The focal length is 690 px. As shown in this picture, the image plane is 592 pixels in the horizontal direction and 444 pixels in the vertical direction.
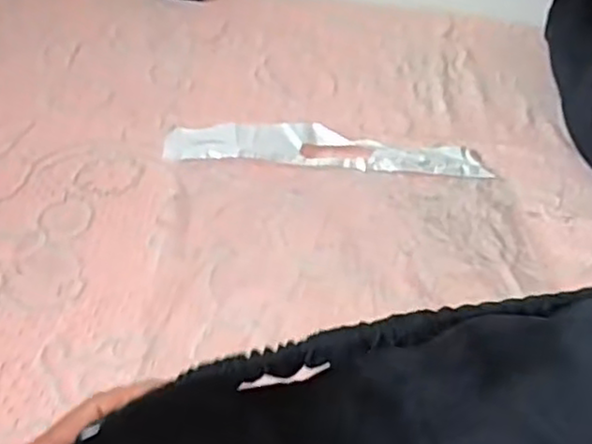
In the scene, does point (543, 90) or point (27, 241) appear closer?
point (27, 241)

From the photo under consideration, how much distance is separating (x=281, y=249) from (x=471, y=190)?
0.194m

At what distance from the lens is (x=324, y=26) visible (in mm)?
871

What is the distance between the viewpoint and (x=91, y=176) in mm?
610

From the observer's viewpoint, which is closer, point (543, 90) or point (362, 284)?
point (362, 284)

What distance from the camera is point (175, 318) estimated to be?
1.598 feet

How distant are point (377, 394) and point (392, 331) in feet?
0.137

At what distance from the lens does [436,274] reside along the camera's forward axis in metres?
0.530

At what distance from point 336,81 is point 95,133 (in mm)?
271

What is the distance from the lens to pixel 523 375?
22.8 cm

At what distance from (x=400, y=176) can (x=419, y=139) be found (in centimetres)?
7.9

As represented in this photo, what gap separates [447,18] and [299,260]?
0.517 m

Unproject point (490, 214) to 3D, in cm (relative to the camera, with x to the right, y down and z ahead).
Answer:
(17.0, -0.4, 59.9)

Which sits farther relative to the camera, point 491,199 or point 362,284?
point 491,199

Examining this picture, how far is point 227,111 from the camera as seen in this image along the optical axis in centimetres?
71.4

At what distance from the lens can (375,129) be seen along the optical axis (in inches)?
27.86

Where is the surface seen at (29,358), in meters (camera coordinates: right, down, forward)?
(-0.176, 0.091, 0.452)

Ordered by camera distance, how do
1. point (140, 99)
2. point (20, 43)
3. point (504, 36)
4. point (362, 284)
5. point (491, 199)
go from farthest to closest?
point (504, 36) → point (20, 43) → point (140, 99) → point (491, 199) → point (362, 284)

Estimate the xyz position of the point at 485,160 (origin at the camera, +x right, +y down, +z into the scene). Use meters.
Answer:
(0.185, -0.057, 0.675)

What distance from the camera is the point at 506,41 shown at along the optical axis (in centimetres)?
90.0

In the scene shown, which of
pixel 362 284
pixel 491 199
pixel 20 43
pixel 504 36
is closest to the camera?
pixel 362 284

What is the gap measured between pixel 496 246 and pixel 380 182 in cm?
12.1

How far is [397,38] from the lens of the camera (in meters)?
0.860
